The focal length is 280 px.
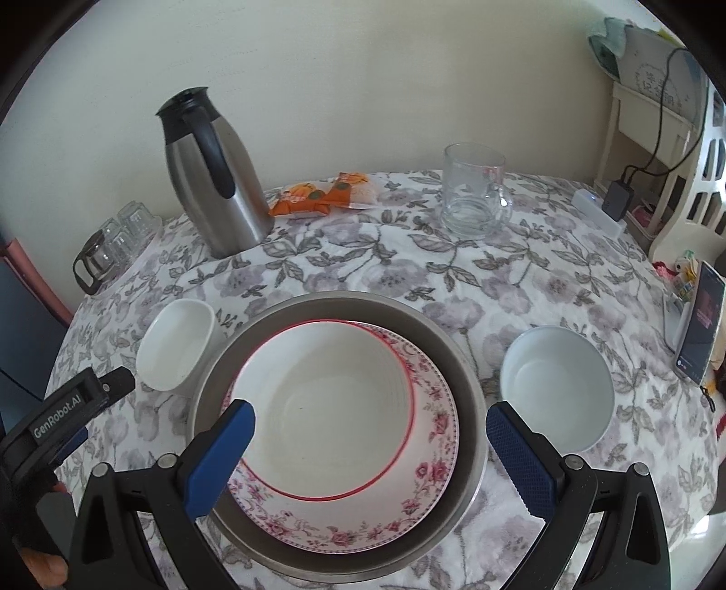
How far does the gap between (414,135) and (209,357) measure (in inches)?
20.13

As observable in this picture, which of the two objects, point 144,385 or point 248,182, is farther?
point 248,182

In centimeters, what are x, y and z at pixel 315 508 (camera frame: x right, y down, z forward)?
(-3.9, 13.7, 16.8)

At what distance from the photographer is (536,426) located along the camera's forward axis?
194 mm

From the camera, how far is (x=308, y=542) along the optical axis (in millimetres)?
138

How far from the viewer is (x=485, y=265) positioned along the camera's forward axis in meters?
0.316

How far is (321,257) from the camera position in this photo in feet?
1.175

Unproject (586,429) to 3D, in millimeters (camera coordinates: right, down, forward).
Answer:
(180, 90, 165)

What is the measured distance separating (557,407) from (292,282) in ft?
1.073

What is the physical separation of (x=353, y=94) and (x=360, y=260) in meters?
0.336

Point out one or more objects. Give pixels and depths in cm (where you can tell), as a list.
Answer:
- glass mug [477, 194]
- red-rimmed white bowl [326, 408]
- orange snack packet [326, 193]: 40.6 cm
- round white bowl [559, 385]: 20.3 cm
- pink-flowered plate [435, 436]: 18.5 cm
- squarish white bowl [176, 345]: 28.7 cm

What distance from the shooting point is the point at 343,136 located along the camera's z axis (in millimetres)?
453

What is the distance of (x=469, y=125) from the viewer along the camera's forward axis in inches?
16.63

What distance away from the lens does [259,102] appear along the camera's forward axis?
377 millimetres

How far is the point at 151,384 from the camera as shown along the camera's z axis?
213mm

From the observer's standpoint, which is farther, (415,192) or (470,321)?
(415,192)

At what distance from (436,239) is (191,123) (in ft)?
1.105

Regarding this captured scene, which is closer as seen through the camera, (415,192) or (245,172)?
(245,172)
